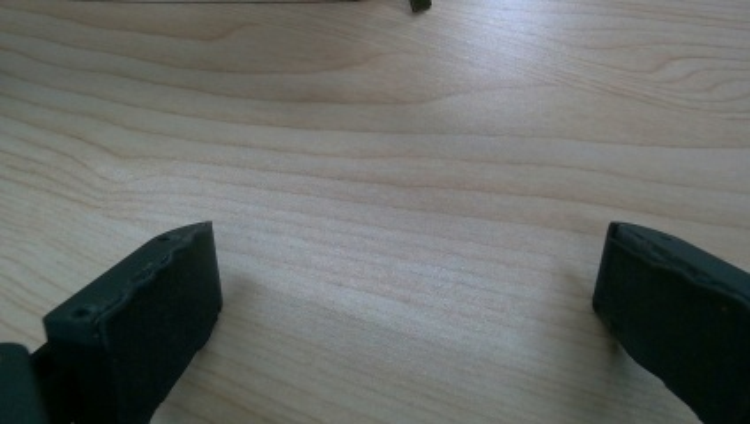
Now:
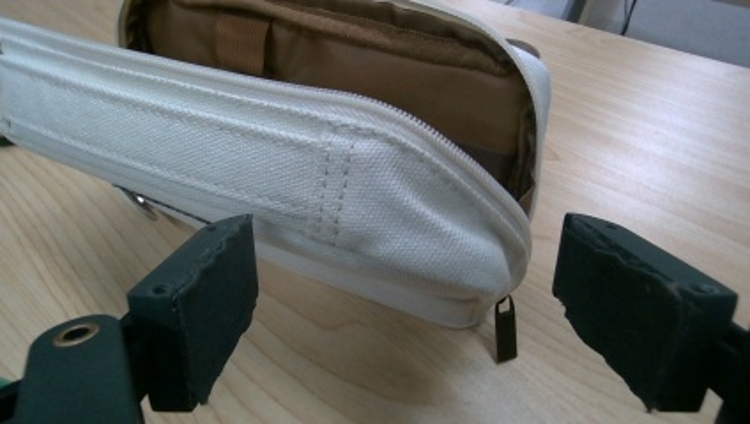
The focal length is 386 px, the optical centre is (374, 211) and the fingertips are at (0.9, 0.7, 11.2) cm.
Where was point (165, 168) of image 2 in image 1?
out of view
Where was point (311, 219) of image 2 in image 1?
out of view
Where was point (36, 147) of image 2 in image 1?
out of view
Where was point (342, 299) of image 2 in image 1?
[220, 11]
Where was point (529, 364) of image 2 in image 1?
[445, 9]
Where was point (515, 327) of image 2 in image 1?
out of view
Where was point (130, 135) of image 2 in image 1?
out of view
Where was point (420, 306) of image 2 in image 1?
out of view
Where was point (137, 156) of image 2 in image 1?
out of view
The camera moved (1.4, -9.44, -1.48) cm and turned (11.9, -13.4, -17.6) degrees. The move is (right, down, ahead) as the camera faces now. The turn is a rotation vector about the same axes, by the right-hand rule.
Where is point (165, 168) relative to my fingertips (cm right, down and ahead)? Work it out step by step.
Same point in image 1: out of view, so can't triangulate
Depth: about 11.3 cm
Right of the camera = (x - centre x) * depth / focal length = (165 - 374) * 11.3 / 386 = -6.1 cm
Down from the camera = (y - centre y) * depth / focal length = (168 - 211) * 11.3 / 386 = -1.3 cm
Offset = (right, down, depth) - fingertips = (-6.1, -1.3, 11.3) - (0.9, 0.7, 11.2) = (-7.0, -2.0, 0.1) cm
Would the fingertips close on that exact spot? no
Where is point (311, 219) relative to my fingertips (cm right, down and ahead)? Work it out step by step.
Same point in image 1: out of view, so can't triangulate
Depth: about 9.6 cm
Right of the camera = (x - centre x) * depth / focal length = (311 - 374) * 9.6 / 386 = -1.6 cm
Down from the camera = (y - centre y) * depth / focal length = (219 - 211) * 9.6 / 386 = 0.2 cm
Offset = (right, down, depth) - fingertips = (-1.6, 0.2, 9.6) - (0.9, 0.7, 11.2) = (-2.5, -0.5, -1.6) cm
Would the fingertips close on that exact spot? maybe
